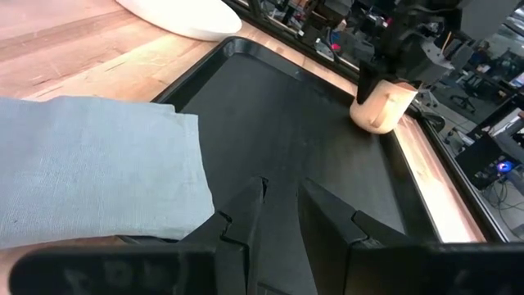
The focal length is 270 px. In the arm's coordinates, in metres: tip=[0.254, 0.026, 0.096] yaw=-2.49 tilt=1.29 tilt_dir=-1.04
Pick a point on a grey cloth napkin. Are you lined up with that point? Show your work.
Grey cloth napkin: pixel (102, 176)
Where the gripper would land if lowered vertically: below the image
Error right in the image ≈ -0.092 m
Error up in the image ≈ 0.058 m
Image right, in the arm's axes = (cos(yaw), sin(yaw)) = (cos(-2.49), sin(-2.49)) = (-0.795, -0.606)
Image up, in the arm's axes = (-sin(yaw), cos(yaw)) = (0.606, -0.795)
Move = error right × image right + error up × image up = -0.092 × (-0.795, -0.606) + 0.058 × (0.606, -0.795) = (0.108, 0.010) m
Target = tip + move = (0.254, 0.026) + (0.108, 0.010) = (0.362, 0.036) m
Length of the move = √(0.108² + 0.010²) = 0.108 m
Lined up (within 0.02 m)? 0.108 ≥ 0.02, so no
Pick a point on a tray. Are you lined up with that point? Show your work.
Tray: pixel (281, 135)
Where the gripper would land if lowered vertically: below the image
Error right in the image ≈ 0.062 m
Error up in the image ≈ 0.212 m
Image right, in the arm's axes = (cos(yaw), sin(yaw)) = (cos(-2.49), sin(-2.49)) = (-0.795, -0.606)
Image up, in the arm's axes = (-sin(yaw), cos(yaw)) = (0.606, -0.795)
Move = error right × image right + error up × image up = 0.062 × (-0.795, -0.606) + 0.212 × (0.606, -0.795) = (0.079, -0.206) m
Target = tip + move = (0.254, 0.026) + (0.079, -0.206) = (0.333, -0.180) m
Length of the move = √(0.079² + (-0.206)²) = 0.221 m
Lined up (within 0.02 m)? 0.221 ≥ 0.02, so no
